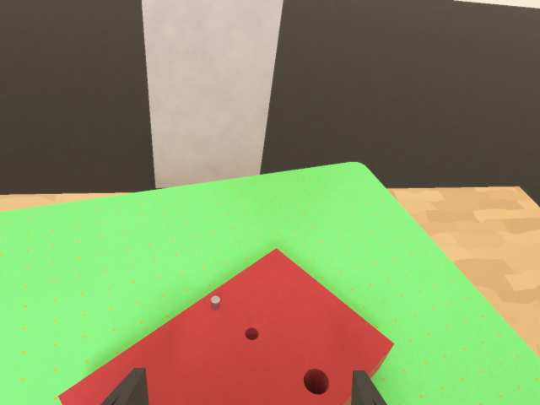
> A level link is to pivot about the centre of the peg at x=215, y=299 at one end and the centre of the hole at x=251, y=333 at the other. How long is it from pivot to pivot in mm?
25 mm
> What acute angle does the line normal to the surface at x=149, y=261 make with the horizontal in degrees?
90°
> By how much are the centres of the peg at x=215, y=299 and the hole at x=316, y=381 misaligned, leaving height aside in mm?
65 mm
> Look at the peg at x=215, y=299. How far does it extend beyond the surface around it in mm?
6 mm
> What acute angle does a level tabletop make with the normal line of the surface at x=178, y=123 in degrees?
0°
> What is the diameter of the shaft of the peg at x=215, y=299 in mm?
5 mm
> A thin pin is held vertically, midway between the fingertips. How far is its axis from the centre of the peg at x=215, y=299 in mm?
68 mm
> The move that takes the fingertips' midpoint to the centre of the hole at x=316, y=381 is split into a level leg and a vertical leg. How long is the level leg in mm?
45 mm
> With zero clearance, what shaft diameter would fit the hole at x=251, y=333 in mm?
7 mm
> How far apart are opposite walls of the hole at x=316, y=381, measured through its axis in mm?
13 mm
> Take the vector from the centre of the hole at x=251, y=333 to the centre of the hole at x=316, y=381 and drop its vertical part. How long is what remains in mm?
39 mm
